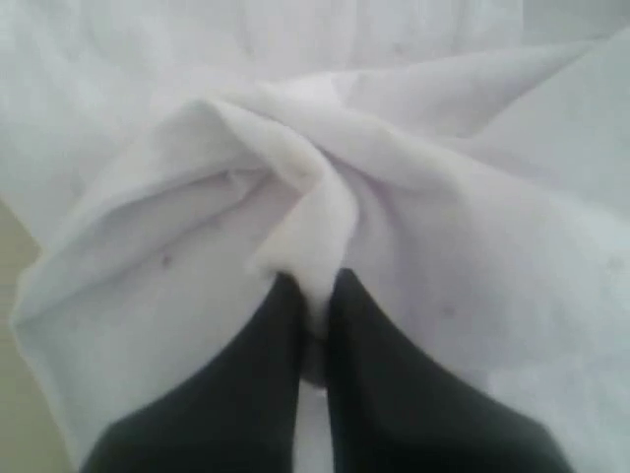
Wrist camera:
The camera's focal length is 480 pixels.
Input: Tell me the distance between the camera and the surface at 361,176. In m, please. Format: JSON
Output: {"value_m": 0.157}
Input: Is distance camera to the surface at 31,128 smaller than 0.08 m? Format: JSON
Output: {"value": false}
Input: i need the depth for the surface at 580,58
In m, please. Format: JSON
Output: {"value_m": 0.168}
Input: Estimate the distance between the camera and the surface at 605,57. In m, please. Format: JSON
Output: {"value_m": 0.167}
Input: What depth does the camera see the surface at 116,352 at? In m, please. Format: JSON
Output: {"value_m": 0.150}
